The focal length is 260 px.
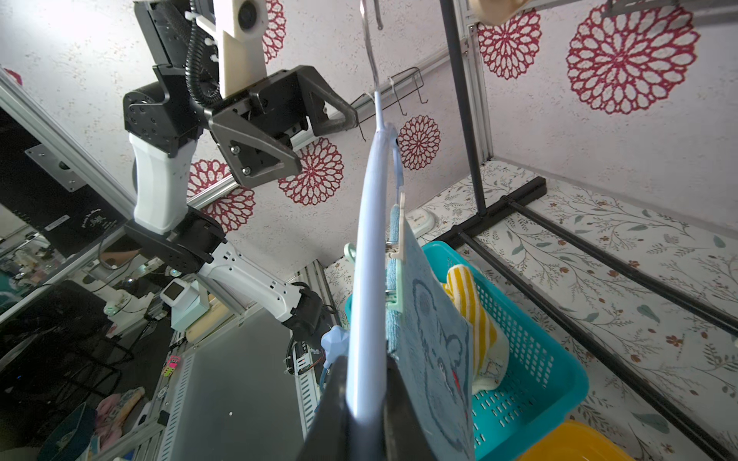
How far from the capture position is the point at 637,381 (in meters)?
0.368

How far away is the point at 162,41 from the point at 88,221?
761 mm

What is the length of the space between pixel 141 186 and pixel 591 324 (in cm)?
73.6

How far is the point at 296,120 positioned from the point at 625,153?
0.730 meters

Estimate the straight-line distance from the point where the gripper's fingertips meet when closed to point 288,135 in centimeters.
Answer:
22.8

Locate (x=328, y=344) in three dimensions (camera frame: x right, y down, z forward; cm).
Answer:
(-5.3, 15.6, 36.2)

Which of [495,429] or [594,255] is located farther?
[594,255]

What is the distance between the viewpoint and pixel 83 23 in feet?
1.681

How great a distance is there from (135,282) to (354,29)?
2.359 ft

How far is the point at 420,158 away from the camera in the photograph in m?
0.908

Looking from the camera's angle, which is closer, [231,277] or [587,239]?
[231,277]

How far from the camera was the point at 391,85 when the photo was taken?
0.746 metres

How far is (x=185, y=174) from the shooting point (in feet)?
1.189

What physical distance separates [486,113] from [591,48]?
357mm

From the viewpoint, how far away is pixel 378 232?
0.102 metres

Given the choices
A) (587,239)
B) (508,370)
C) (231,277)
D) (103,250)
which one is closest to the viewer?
(103,250)

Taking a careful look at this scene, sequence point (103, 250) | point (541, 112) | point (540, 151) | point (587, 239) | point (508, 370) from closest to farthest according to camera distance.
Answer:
point (103, 250) < point (508, 370) < point (587, 239) < point (541, 112) < point (540, 151)

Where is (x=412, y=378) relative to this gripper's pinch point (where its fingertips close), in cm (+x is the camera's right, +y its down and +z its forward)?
(2.2, 1.9, 3.0)

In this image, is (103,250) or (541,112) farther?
(541,112)

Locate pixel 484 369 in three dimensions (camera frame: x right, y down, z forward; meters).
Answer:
(0.195, 0.221, 0.424)

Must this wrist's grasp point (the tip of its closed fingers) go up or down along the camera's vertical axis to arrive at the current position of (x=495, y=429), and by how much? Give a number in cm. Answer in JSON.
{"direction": "down", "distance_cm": 24.7}

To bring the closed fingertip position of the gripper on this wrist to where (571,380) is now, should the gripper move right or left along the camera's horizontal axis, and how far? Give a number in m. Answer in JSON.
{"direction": "right", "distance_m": 0.267}

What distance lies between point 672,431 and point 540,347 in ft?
0.541

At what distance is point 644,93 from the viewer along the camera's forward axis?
500 mm

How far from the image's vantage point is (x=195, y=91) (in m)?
0.242

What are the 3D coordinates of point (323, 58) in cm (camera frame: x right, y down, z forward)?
(-11.3, -41.4, 68.2)

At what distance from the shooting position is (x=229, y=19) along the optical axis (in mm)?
179
